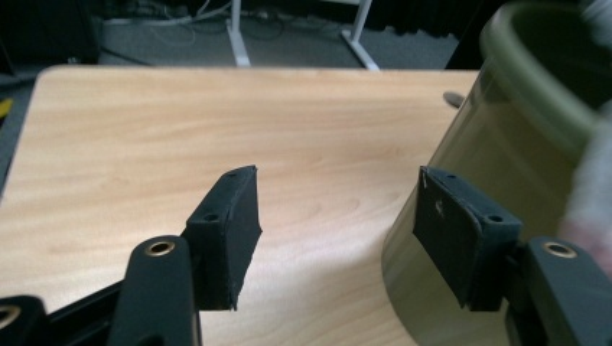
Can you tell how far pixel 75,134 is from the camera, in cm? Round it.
30 centimeters
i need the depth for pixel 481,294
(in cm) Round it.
7 centimeters
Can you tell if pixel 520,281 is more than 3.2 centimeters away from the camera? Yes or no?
yes
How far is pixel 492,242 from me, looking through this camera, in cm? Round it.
7 centimeters
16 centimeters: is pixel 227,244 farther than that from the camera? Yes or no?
no
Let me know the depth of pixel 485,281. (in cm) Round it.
7 centimeters
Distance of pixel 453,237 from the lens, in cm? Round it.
8 centimeters
